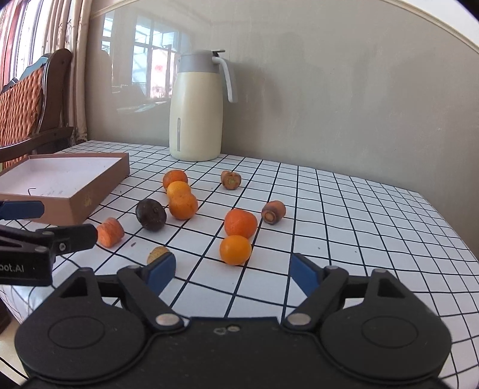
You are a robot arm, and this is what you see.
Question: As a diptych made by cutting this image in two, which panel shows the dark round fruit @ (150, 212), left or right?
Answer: left

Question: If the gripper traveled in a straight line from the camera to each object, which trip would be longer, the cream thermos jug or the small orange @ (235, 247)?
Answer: the cream thermos jug

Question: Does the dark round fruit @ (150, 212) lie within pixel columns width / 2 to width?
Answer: no

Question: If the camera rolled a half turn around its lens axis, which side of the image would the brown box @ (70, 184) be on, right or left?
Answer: right

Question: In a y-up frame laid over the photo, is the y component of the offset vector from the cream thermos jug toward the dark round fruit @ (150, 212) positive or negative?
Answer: negative

